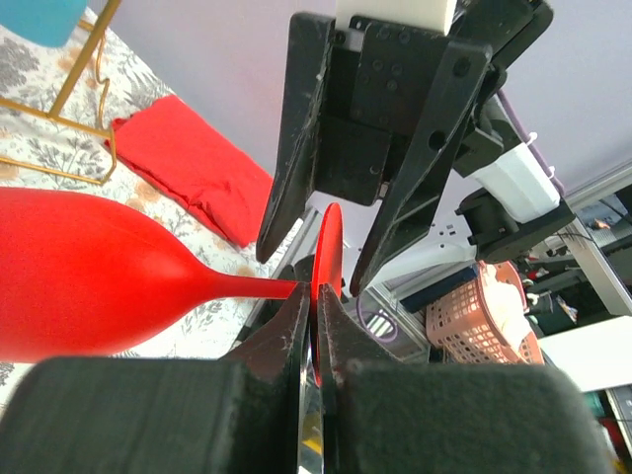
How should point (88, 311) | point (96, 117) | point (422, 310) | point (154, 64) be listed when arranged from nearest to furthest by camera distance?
point (88, 311), point (96, 117), point (154, 64), point (422, 310)

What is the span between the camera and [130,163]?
0.583m

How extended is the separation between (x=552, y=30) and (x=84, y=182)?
2.421 ft

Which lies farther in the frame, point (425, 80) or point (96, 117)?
point (96, 117)

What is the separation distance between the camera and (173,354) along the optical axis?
0.490 meters

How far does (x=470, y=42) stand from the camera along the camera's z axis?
0.168 metres

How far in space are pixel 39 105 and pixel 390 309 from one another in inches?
30.02

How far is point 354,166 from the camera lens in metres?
0.227

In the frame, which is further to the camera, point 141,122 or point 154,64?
point 154,64

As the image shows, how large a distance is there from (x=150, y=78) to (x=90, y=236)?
69.8cm

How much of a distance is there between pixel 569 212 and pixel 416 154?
0.359m

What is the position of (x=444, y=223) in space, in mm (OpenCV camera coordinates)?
(174, -26, 525)

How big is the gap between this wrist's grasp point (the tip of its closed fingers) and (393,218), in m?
0.056

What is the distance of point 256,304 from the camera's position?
631 mm

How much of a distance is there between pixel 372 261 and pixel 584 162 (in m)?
0.715

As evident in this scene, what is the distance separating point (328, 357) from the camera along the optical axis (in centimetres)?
7.8

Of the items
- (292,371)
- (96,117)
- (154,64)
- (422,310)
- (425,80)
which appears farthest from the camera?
(422,310)

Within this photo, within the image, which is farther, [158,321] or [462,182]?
[462,182]

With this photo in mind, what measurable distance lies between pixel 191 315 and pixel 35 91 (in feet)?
1.280

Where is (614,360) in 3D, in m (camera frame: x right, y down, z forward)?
(2.553, 1.020, 3.259)

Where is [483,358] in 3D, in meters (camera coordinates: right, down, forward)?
(0.393, 0.277, 0.907)

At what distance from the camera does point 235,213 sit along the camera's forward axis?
0.656 m

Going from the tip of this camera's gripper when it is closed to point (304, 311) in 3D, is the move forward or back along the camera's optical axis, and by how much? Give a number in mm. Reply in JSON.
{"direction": "back", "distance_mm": 38}

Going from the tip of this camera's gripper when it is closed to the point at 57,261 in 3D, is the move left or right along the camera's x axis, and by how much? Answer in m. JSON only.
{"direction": "left", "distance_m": 0.095}

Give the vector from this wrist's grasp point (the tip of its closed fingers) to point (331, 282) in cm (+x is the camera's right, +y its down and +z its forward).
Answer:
(1.0, -0.1, 2.0)

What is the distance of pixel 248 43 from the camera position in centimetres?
72.2

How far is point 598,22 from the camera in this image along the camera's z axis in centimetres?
57.7
